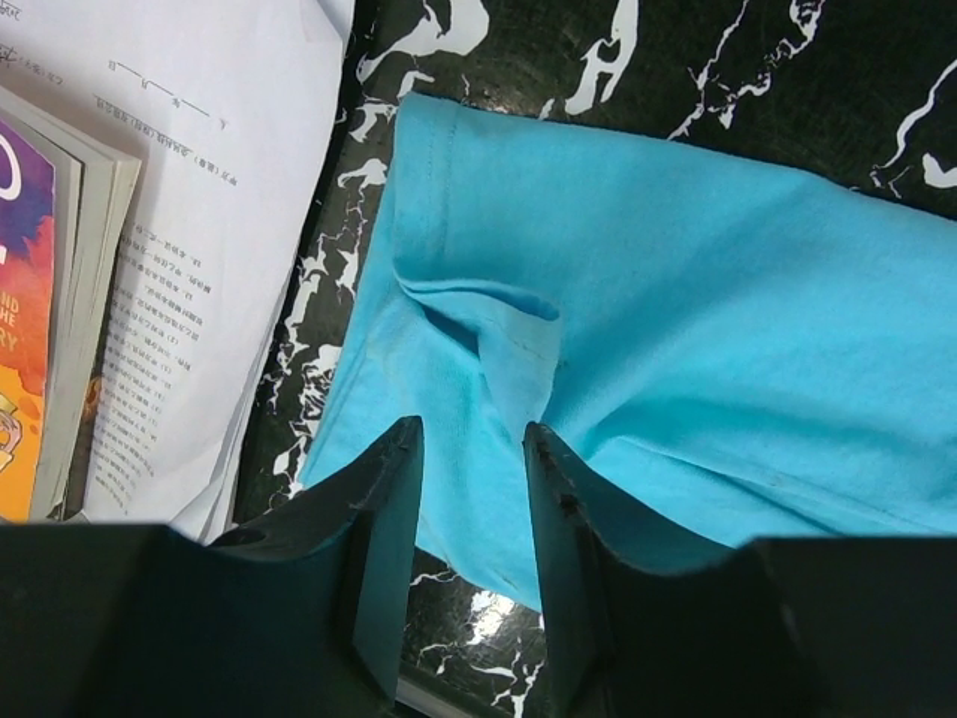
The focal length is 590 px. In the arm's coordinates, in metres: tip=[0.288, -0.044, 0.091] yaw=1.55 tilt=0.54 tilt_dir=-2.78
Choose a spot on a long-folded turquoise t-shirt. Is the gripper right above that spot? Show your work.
Long-folded turquoise t-shirt: at (728, 328)
Going straight down, the gripper lands at: (508, 367)
Offset right in the picture ~ 0.071 m
Offset up in the picture ~ 0.013 m
Picture right, in the arm's axes = (cos(yaw), sin(yaw)) = (cos(1.55), sin(1.55)) = (0.021, 1.000)
Picture up, in the arm's axes = (-sin(yaw), cos(yaw)) = (-1.000, 0.021)
Move = offset right * picture right + offset up * picture up = 0.071 * (0.021, 1.000) + 0.013 * (-1.000, 0.021) = (-0.012, 0.071) m
Target = tip + move = (0.288, -0.044) + (-0.012, 0.071) = (0.276, 0.027) m
Length of the move = sqrt((-0.012)**2 + 0.071**2) = 0.072 m
Lined up (within 0.02 m)? 0.072 >= 0.02, so no
